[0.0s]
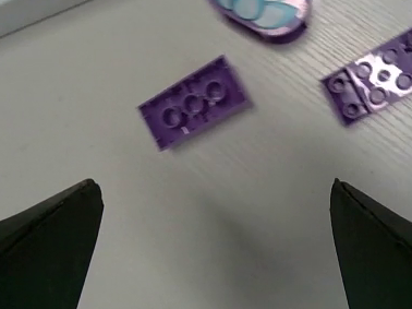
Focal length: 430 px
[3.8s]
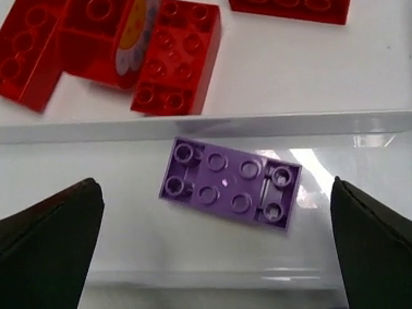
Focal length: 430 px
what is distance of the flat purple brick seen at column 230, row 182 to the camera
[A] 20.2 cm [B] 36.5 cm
[A] 20.2 cm
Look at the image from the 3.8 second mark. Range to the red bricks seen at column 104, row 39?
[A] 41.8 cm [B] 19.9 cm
[B] 19.9 cm
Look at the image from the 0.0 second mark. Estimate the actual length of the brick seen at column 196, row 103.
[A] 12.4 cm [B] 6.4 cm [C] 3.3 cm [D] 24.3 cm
[B] 6.4 cm
